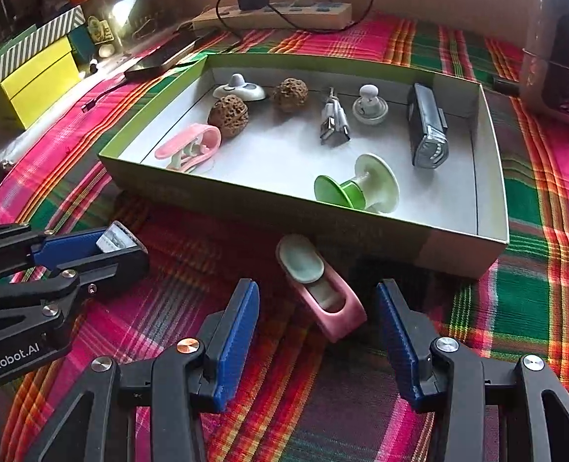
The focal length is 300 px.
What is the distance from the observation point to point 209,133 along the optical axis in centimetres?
19.6

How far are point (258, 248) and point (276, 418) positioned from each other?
86mm

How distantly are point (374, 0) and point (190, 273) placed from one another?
49.6cm

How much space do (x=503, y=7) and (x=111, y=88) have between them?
59.1 centimetres

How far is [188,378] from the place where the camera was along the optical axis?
0.228ft

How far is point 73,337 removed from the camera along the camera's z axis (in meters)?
0.140

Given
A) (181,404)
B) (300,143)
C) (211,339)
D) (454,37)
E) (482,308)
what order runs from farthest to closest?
(454,37)
(300,143)
(482,308)
(211,339)
(181,404)

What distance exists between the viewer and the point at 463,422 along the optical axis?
0.156 feet

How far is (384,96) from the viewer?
0.216 m

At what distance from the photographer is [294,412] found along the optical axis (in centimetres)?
11.2

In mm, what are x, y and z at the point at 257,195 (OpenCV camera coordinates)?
(-12, -16, 138)

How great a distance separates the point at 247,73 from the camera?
0.810ft

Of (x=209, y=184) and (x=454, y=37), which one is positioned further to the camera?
(x=454, y=37)

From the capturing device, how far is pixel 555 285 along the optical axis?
0.117m

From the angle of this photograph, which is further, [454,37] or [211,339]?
[454,37]

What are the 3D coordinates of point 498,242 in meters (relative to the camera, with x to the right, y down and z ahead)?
(0.088, 0.006, 0.104)

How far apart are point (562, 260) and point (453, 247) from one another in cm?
9.1

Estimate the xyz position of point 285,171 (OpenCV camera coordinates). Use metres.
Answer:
(0.000, -0.037, 0.189)

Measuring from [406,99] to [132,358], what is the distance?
10.05 inches

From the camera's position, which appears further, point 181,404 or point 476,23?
point 476,23

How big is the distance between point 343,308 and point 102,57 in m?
0.632

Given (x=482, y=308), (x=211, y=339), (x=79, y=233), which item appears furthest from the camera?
(x=79, y=233)

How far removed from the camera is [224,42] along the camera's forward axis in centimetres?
36.3
